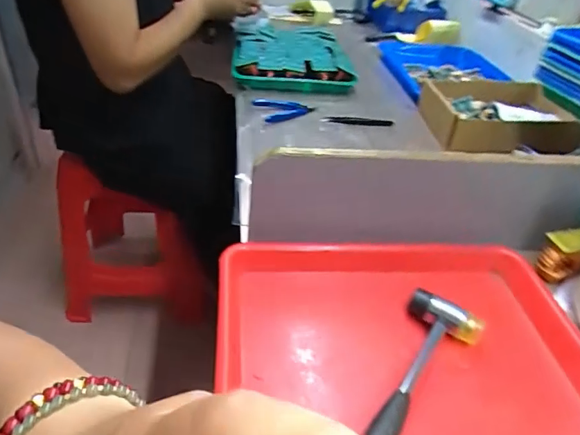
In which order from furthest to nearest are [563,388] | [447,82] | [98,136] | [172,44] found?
[172,44] → [98,136] → [447,82] → [563,388]

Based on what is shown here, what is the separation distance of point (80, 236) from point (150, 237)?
0.312 metres

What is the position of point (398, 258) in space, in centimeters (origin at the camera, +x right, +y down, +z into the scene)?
(11.8, 4.4, 48.5)

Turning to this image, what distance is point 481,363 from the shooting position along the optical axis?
0.419 meters

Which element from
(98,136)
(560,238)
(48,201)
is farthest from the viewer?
(48,201)

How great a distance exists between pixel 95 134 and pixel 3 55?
2.965 feet

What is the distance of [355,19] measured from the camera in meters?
1.336

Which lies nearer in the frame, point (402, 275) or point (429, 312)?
point (429, 312)

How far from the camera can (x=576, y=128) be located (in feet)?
2.349

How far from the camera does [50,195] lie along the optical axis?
68.17 inches

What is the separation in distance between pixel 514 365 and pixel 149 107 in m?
0.722

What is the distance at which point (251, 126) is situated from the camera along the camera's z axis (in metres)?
0.738

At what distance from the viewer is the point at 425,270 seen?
1.619 ft

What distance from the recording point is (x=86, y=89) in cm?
87.9

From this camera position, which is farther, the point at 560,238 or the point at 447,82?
the point at 447,82

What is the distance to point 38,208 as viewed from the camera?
5.732ft

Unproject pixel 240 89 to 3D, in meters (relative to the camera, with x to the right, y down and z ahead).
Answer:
(-0.096, -0.249, 0.863)

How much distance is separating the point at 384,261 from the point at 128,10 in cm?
62.4

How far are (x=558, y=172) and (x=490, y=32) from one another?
0.800 m

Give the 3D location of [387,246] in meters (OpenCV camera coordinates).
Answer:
(0.104, 0.032, 0.483)

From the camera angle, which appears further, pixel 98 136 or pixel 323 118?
pixel 98 136

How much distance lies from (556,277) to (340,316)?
25.1 centimetres

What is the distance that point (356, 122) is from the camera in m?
0.777
